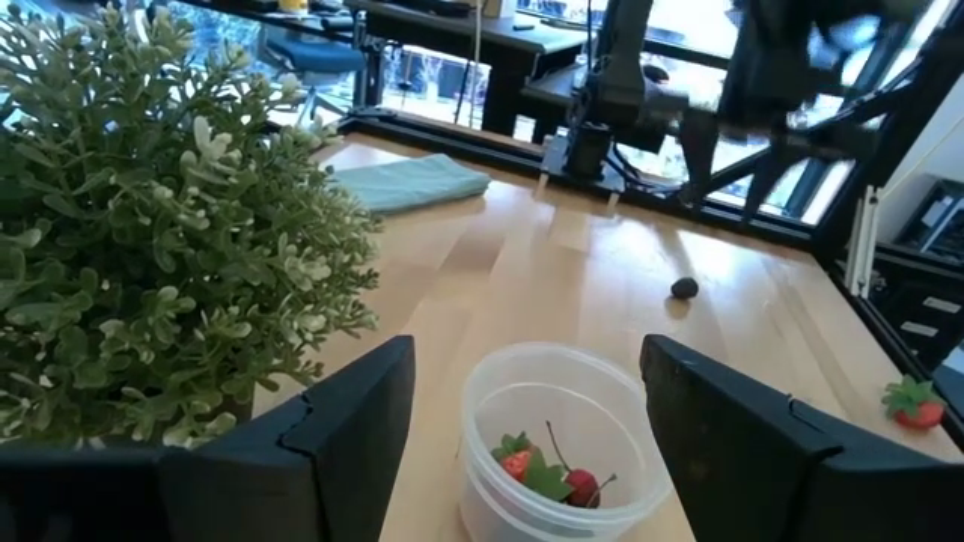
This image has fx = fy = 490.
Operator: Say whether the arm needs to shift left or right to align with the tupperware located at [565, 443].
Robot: Right.
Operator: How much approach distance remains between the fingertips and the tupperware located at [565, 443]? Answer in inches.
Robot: 5.8 inches.
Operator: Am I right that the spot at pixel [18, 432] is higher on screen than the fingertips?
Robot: No.
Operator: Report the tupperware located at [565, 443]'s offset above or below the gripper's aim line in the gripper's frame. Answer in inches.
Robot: Down: 5.6 inches.
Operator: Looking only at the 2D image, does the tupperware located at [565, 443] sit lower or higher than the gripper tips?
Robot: Lower.
